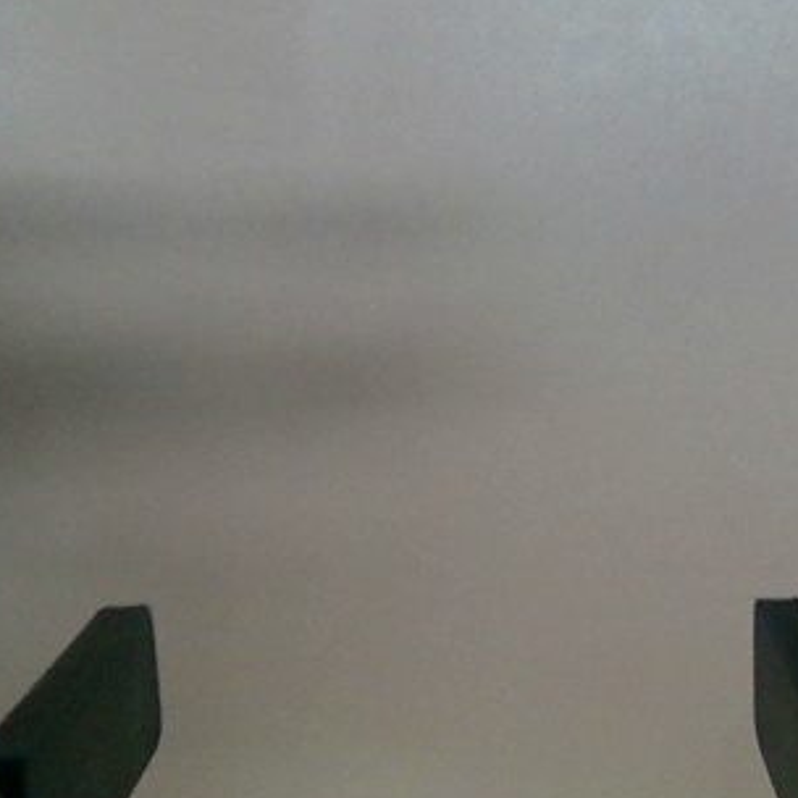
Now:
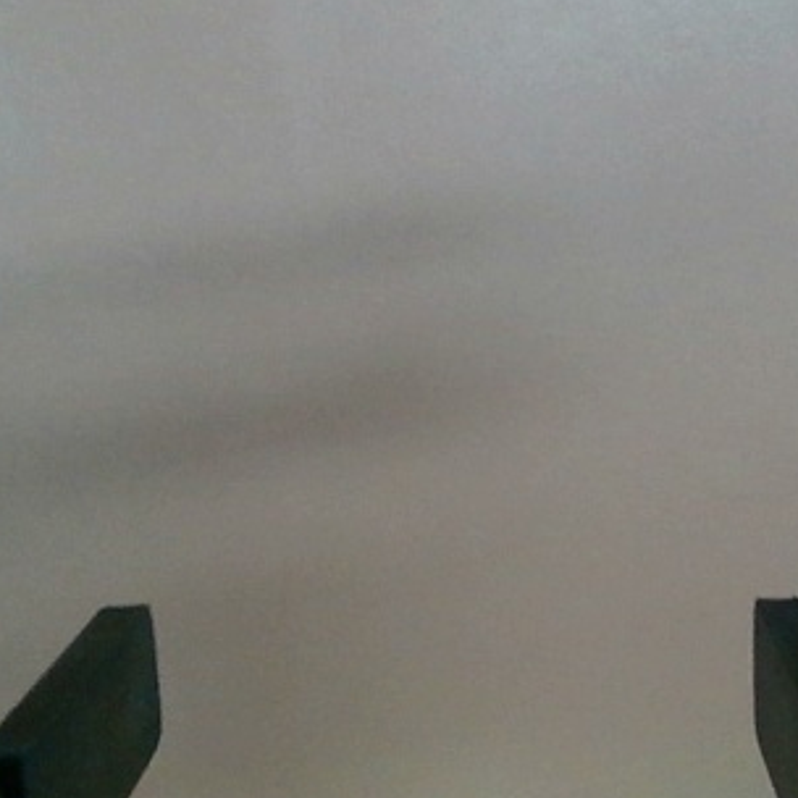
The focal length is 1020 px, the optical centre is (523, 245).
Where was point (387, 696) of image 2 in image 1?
[313, 704]
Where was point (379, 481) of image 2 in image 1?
[340, 486]
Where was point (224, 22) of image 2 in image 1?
[260, 2]
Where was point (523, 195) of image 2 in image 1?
[532, 222]
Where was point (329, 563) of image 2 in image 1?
[276, 561]
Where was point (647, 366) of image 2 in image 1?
[627, 411]
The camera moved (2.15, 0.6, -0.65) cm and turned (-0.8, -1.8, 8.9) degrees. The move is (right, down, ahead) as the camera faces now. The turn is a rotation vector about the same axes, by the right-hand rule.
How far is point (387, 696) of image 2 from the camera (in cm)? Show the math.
In image 1: (313, 704)
Lens distortion: small
Without the rotation = (313, 704) rotated by (0.8, 1.8, -8.9) degrees = (419, 709)
Shift in x = 419 - 387 = 32 px
Pixels from centre = 419 - 523 = -104 px
Depth = (focal length * move right - pixels from centre * move ahead) / shift = (1020 * 2.15 - (-104) * (-0.65)) / 32 = (2193 - 67.6) / 32 = 2125.4 / 32 = 66.4 cm
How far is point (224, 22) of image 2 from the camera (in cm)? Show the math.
In image 1: (260, 2)
Lens distortion: small
Without the rotation = (260, 2) rotated by (0.8, 1.8, -8.9) degrees = (258, 30)
Shift in x = 258 - 224 = 34 px
Pixels from centre = 258 - 523 = -265 px
Depth = (focal length * move right - pixels from centre * move ahead) / shift = (1020 * 2.15 - (-265) * (-0.65)) / 34 = (2193 - 172.25) / 34 = 2020.75 / 34 = 59.4 cm
